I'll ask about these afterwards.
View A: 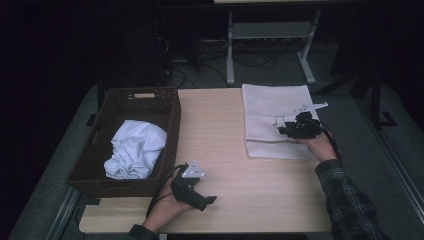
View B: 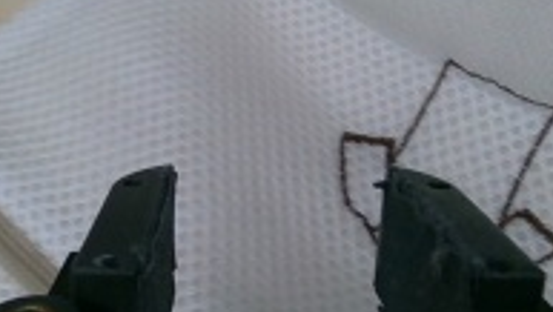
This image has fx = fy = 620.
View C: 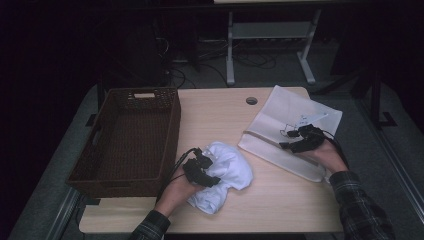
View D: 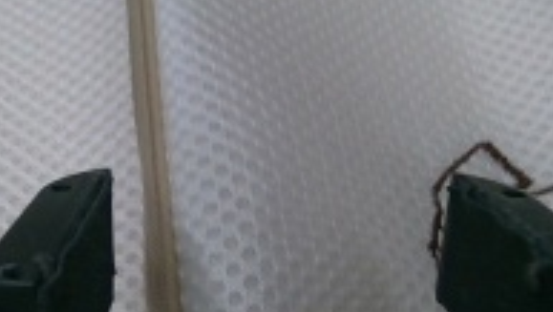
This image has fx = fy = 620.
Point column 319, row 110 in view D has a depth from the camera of 145 millimetres.
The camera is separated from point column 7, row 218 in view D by 129 millimetres.
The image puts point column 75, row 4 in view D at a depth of 154 millimetres.
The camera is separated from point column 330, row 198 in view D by 135 millimetres.
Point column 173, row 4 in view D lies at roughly 139 millimetres from the camera.
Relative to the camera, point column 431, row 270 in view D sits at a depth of 136 millimetres.
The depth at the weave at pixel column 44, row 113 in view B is 170 millimetres.
